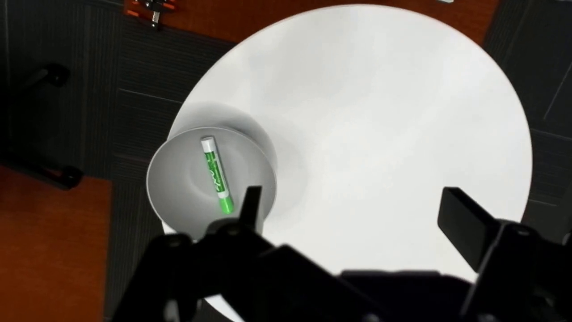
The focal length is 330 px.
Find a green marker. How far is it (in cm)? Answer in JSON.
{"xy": [207, 141], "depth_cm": 45.7}
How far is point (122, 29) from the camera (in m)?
1.075
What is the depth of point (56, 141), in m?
1.189
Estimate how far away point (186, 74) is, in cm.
113.4
